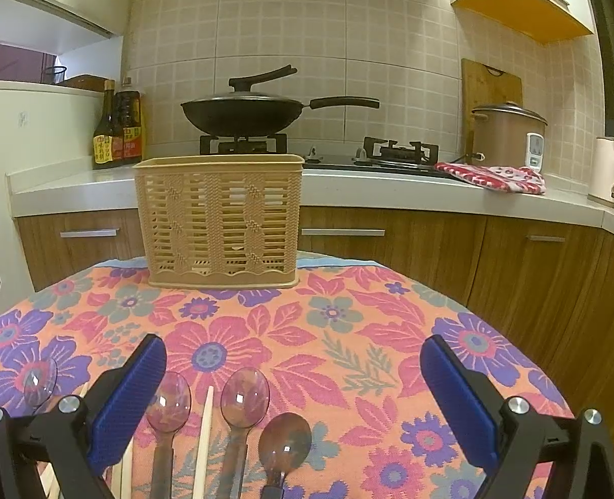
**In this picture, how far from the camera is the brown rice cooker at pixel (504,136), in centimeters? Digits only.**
77.1

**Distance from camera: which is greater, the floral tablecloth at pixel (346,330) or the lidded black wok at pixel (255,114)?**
lidded black wok

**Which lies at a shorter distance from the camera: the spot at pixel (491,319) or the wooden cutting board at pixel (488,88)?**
spot at pixel (491,319)

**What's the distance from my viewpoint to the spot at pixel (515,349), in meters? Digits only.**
0.257

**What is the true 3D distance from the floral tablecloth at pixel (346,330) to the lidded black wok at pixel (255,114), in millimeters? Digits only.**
543

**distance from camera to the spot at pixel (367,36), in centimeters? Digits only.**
90.6

